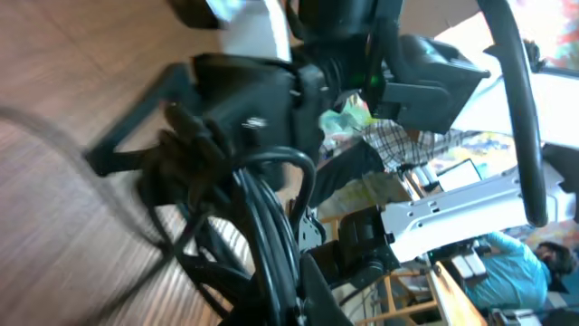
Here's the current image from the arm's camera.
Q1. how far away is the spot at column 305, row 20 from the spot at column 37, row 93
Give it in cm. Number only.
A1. 24.9

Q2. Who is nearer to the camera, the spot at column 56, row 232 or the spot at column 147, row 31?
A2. spot at column 56, row 232

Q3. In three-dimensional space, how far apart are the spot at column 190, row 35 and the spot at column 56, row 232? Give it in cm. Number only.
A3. 42.8

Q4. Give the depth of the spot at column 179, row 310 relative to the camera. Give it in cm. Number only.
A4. 28.1

